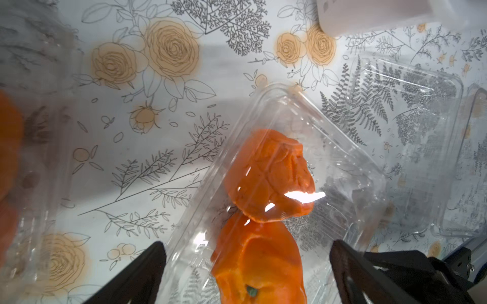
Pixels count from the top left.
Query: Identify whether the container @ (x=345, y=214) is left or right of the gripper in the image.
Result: right
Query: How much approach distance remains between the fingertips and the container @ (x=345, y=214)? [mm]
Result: about 99 mm
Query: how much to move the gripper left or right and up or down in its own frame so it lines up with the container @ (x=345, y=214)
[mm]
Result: 128 mm right; 80 mm down
